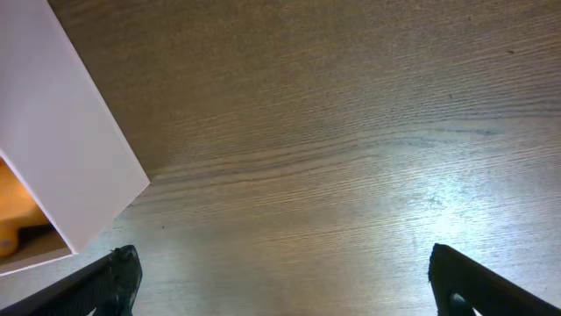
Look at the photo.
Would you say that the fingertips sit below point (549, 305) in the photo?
no

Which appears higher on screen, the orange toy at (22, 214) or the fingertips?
the orange toy at (22, 214)

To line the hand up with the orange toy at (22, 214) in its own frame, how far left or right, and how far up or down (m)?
left 0.211 metres and down 0.068 metres

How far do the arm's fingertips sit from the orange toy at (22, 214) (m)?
about 0.251 metres

